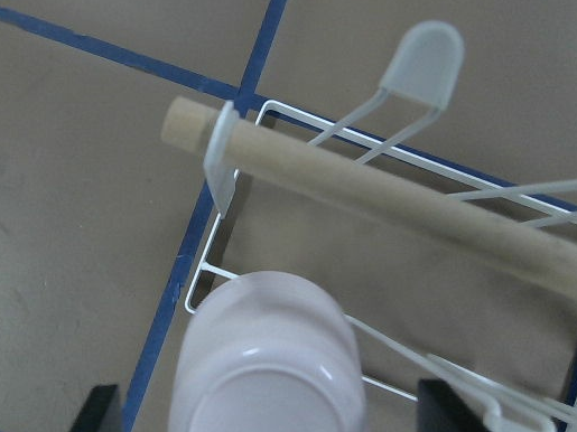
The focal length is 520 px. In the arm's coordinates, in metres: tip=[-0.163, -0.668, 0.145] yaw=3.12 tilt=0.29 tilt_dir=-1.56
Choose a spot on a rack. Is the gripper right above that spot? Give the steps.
Rack: at (421, 64)
Spot straight below the gripper: (265, 396)
Offset right in the image ~ 0.049 m
Offset up in the image ~ 0.098 m
Image right, in the arm's axes = (cos(yaw), sin(yaw)) = (cos(3.12), sin(3.12)) = (-1.000, 0.022)
Image up, in the arm's axes = (-sin(yaw), cos(yaw)) = (-0.022, -1.000)
Move = offset right * image right + offset up * image up = 0.049 * (-1.000, 0.022) + 0.098 * (-0.022, -1.000) = (-0.051, -0.097) m
New position = tip + move = (-0.163, -0.668) + (-0.051, -0.097) = (-0.214, -0.765) m
Distance to move = sqrt((-0.051)**2 + (-0.097)**2) = 0.110 m
Lined up (within 0.02 m)? 0.110 >= 0.02, so no
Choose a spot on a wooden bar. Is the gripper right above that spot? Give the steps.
Wooden bar: at (371, 191)
Spot straight below the gripper: (265, 396)
Offset right in the image ~ 0.028 m
Offset up in the image ~ 0.057 m
Image right, in the arm's axes = (cos(yaw), sin(yaw)) = (cos(3.12), sin(3.12)) = (-1.000, 0.022)
Image up, in the arm's axes = (-sin(yaw), cos(yaw)) = (-0.022, -1.000)
Move = offset right * image right + offset up * image up = 0.028 * (-1.000, 0.022) + 0.057 * (-0.022, -1.000) = (-0.029, -0.056) m
New position = tip + move = (-0.163, -0.668) + (-0.029, -0.056) = (-0.192, -0.724) m
Distance to move = sqrt((-0.029)**2 + (-0.056)**2) = 0.063 m
Lined up (within 0.02 m)? 0.063 >= 0.02, so no
